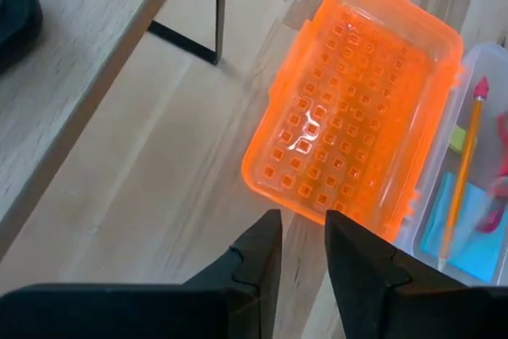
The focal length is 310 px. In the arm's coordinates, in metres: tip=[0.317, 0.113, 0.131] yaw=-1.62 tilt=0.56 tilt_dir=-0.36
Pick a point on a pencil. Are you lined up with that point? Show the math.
Pencil: pixel (482, 88)
Where the gripper would land: (260, 228)
Gap right in the image ~ 0.219 m
Gap up in the image ~ 0.134 m
Image right, in the arm's axes = (cos(yaw), sin(yaw)) = (cos(-1.62), sin(-1.62)) = (-0.049, -0.999)
Image up, in the arm's axes = (-sin(yaw), cos(yaw)) = (0.999, -0.049)
Move = gap right * image right + gap up * image up = 0.219 * (-0.049, -0.999) + 0.134 * (0.999, -0.049) = (0.123, -0.225) m
Target = tip + move = (0.317, 0.113) + (0.123, -0.225) = (0.440, -0.112) m
Distance to move = sqrt(0.123**2 + (-0.225)**2) = 0.256 m
Lined up (within 0.02 m)? 0.256 >= 0.02, so no
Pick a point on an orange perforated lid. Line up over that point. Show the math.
Orange perforated lid: pixel (336, 155)
Where the gripper would land: (260, 228)
Gap right in the image ~ 0.067 m
Gap up in the image ~ 0.062 m
Image right, in the arm's axes = (cos(yaw), sin(yaw)) = (cos(-1.62), sin(-1.62)) = (-0.049, -0.999)
Image up, in the arm's axes = (-sin(yaw), cos(yaw)) = (0.999, -0.049)
Move = gap right * image right + gap up * image up = 0.067 * (-0.049, -0.999) + 0.062 * (0.999, -0.049) = (0.059, -0.070) m
Target = tip + move = (0.317, 0.113) + (0.059, -0.070) = (0.376, 0.043) m
Distance to move = sqrt(0.059**2 + (-0.070)**2) = 0.092 m
Lined up already (within 0.02 m)? 0.092 >= 0.02, so no
